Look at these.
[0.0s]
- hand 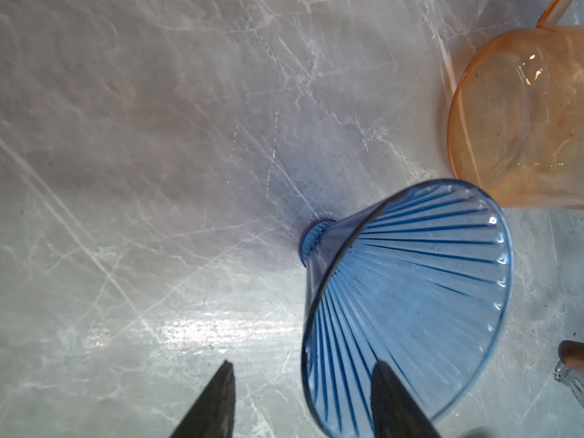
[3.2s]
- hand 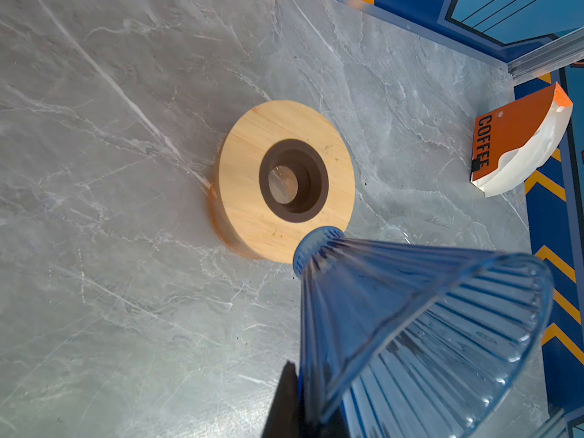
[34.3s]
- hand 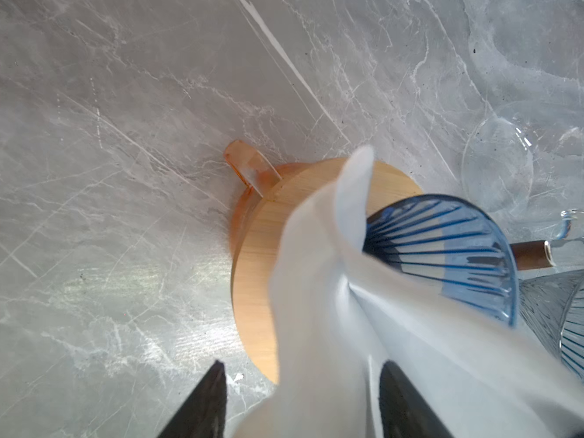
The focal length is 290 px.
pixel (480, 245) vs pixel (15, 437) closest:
pixel (480, 245)
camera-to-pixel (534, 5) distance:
286 millimeters
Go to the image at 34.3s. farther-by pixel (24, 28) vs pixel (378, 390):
80 millimeters
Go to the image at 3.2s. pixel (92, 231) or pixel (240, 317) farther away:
pixel (240, 317)
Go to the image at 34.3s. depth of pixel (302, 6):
219 millimeters
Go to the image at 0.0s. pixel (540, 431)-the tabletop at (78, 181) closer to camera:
the tabletop at (78, 181)
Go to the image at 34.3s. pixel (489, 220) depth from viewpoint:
103 millimeters
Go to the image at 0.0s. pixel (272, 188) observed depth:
154 millimeters
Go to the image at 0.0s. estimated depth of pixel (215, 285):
156 millimeters
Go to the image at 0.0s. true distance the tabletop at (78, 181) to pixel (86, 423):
111 millimeters
